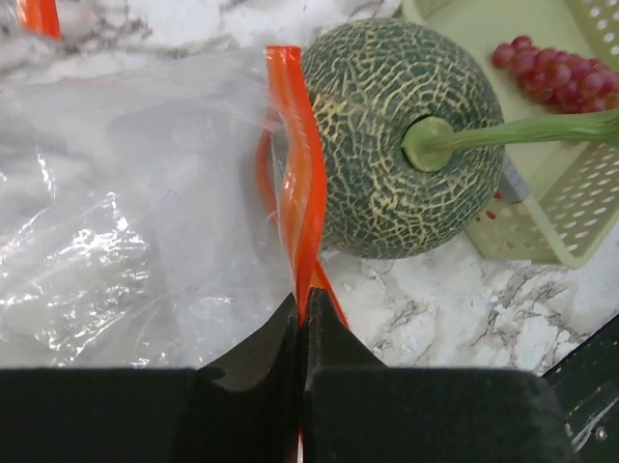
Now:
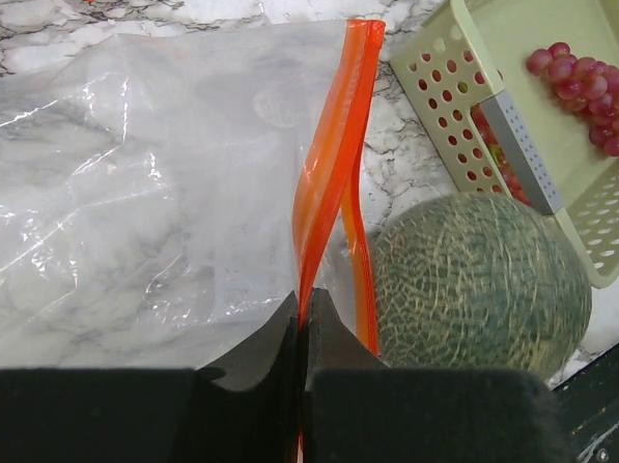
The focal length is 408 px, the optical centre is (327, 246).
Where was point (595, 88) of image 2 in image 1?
[559, 76]
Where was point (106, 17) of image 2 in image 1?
[79, 51]
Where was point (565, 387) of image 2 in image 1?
[558, 370]
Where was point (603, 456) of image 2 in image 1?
[602, 434]
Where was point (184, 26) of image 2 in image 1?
[154, 52]
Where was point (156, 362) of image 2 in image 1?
hidden
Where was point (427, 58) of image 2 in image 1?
hidden
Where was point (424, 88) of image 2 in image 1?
hidden
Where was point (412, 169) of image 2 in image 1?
hidden
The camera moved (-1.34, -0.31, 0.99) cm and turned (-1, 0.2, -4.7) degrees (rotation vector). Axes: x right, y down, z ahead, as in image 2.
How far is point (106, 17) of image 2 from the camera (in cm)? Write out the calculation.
In image 1: (79, 51)
Lens distortion: small
With the camera's turn undone = (79, 51) rotated by (1, -0.2, 4.7) degrees = (92, 22)
Parallax in x = 92 - 106 = -14 px
Pixels from centre = 92 - 327 = -235 px
Depth = (focal length * move right - pixels from centre * move ahead) / parallax = (408 * (-1.34) - (-235) * 0.99) / (-14) = (-546.72 - (-232.65)) / (-14) = -314.07 / (-14) = 22.4 cm
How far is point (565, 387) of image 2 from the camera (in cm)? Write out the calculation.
In image 1: (558, 370)
Lens distortion: small
With the camera's turn undone = (558, 370) rotated by (1, -0.2, 4.7) degrees = (544, 380)
Parallax in x = 544 - 565 = -21 px
Pixels from centre = 544 - 327 = 217 px
Depth = (focal length * move right - pixels from centre * move ahead) / parallax = (408 * (-1.34) - 217 * 0.99) / (-21) = (-546.72 - 214.83) / (-21) = -761.55 / (-21) = 36.3 cm
